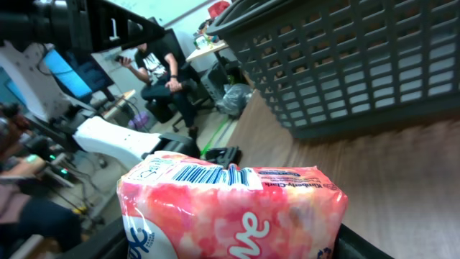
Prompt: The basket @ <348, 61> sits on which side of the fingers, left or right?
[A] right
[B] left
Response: [A] right

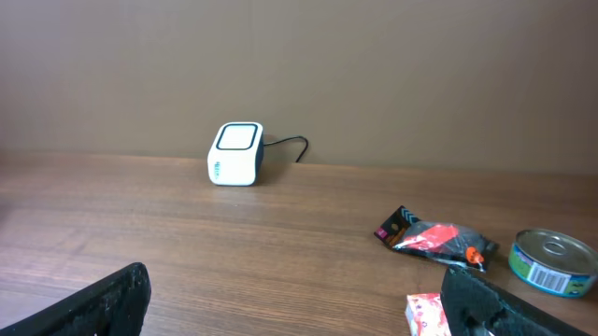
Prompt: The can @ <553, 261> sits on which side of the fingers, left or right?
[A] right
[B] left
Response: [A] right

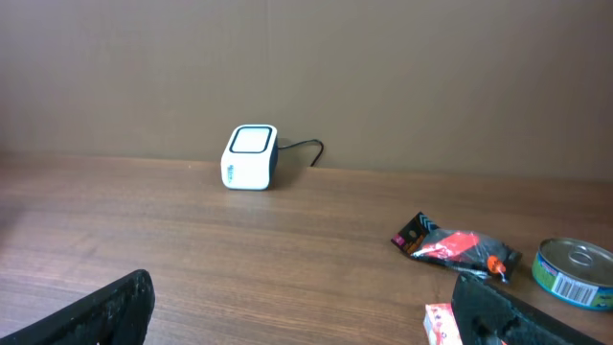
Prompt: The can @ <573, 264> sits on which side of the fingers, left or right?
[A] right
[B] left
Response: [A] right

